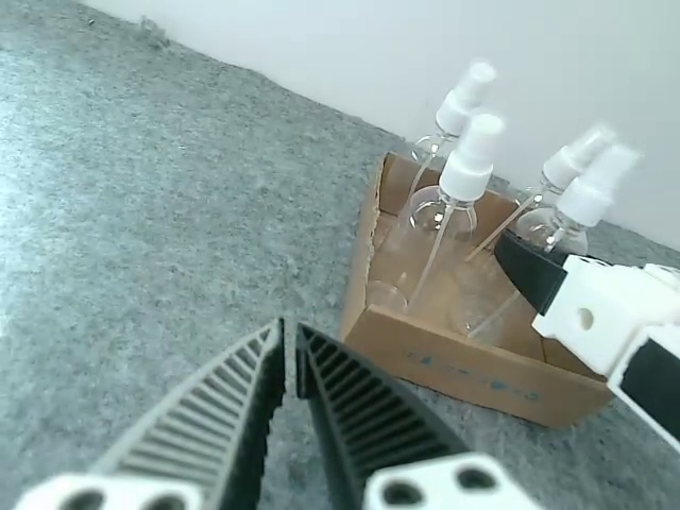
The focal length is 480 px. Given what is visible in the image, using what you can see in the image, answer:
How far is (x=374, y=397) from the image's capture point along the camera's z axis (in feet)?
0.321

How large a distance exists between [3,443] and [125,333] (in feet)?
0.242

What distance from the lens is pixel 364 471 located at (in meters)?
0.082

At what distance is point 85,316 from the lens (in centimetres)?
26.2

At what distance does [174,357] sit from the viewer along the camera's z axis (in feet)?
0.857

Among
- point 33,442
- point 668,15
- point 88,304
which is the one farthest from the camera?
point 668,15

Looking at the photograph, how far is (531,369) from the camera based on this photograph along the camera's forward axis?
263 mm

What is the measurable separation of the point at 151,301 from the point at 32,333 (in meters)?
0.060

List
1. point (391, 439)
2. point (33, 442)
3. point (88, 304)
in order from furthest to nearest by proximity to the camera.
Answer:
point (88, 304), point (33, 442), point (391, 439)

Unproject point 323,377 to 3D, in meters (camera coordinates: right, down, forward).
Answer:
(-0.003, 0.027, 0.109)

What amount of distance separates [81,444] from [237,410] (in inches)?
6.58

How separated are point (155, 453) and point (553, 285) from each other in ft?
0.645

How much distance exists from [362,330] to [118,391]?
128 millimetres

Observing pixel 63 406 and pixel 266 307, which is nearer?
pixel 63 406

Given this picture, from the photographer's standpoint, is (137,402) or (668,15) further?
(668,15)

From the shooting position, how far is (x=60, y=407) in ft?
0.747

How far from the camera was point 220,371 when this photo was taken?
0.348 ft

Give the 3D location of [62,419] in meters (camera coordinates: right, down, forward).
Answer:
(-0.129, 0.075, 0.224)

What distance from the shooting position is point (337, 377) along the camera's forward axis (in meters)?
0.107

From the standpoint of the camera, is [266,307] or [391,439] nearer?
[391,439]

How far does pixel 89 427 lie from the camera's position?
22.5 cm

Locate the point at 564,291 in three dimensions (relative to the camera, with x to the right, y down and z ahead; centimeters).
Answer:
(10.4, 1.5, 22.0)
